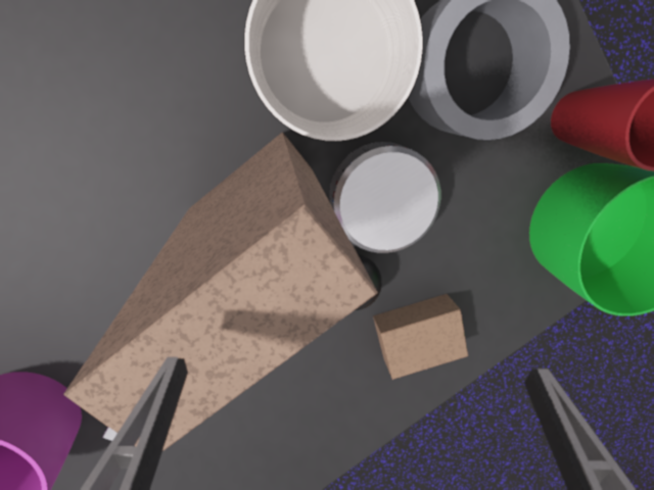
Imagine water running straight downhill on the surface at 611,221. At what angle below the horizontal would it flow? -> around 0°
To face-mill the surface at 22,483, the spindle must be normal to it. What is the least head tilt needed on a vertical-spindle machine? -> around 86°
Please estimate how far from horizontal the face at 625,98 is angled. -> around 86°
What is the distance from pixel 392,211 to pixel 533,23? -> around 16.0 centimetres
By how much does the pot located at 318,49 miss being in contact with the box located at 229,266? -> around 0.9 centimetres
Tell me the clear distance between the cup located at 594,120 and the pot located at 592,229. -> around 1.2 centimetres
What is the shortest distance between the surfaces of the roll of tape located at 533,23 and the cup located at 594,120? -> around 2.9 centimetres
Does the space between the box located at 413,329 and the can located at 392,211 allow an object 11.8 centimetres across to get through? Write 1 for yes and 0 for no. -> 0
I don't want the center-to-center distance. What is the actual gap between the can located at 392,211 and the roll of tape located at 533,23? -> around 2.6 centimetres
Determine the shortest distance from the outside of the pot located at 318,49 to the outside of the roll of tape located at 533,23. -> around 0.7 centimetres
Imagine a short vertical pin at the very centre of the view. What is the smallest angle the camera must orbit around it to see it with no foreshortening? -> around 68°
